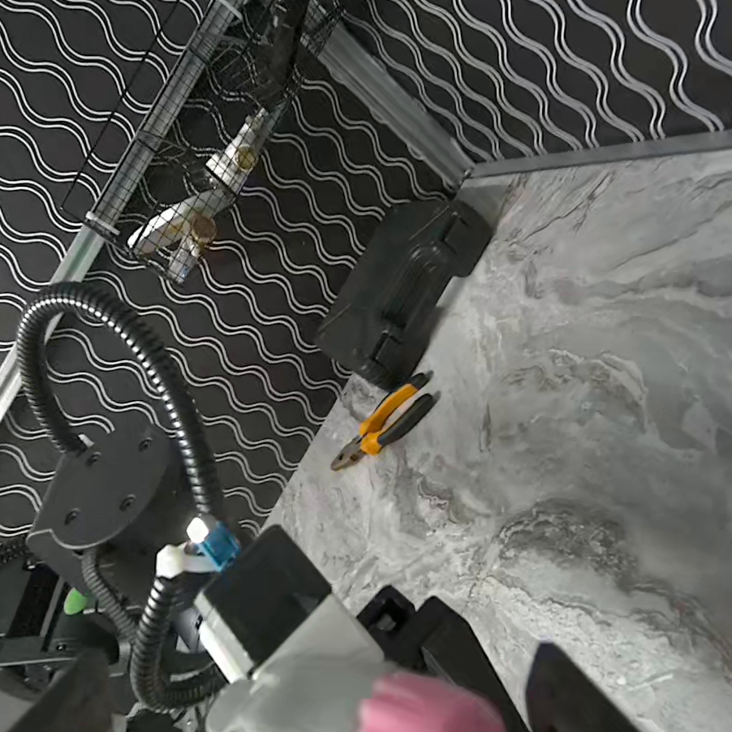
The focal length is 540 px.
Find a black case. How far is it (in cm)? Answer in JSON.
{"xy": [429, 240], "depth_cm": 67.8}
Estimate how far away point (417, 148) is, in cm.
83.0
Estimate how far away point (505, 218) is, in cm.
68.2
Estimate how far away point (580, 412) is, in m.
0.462
